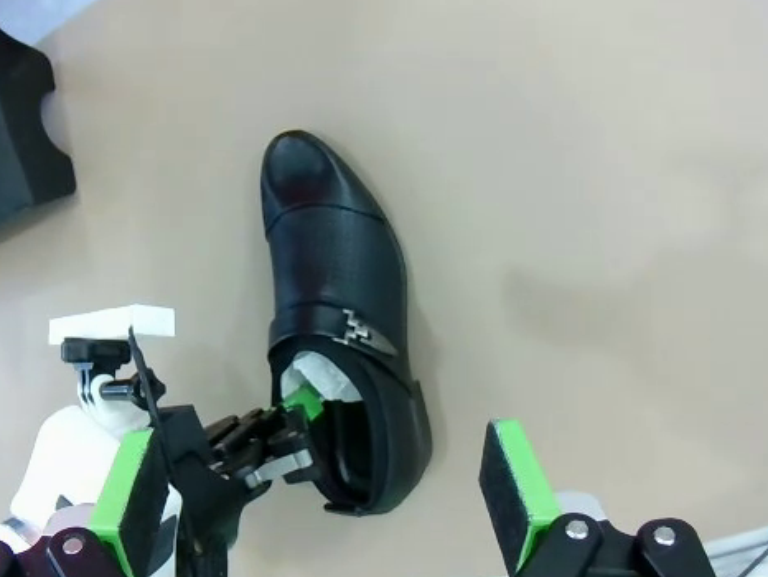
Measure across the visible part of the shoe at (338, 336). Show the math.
Actual size ~ 26.8 cm
Endpoints: (307, 134), (366, 514)
Size in pixels = sqrt((366 - 307)**2 + (514 - 134)**2) = 385 px
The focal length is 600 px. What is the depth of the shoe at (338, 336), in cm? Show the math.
Depth = focal length * actual size / size in pixels = 600 * 26.8 / 385 = 41.8 cm
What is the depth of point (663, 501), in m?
0.352
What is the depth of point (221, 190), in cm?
49.4
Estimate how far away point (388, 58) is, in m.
0.427
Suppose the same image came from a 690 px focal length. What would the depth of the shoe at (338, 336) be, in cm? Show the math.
Depth = focal length * actual size / size in pixels = 690 * 26.8 / 385 = 48.0 cm
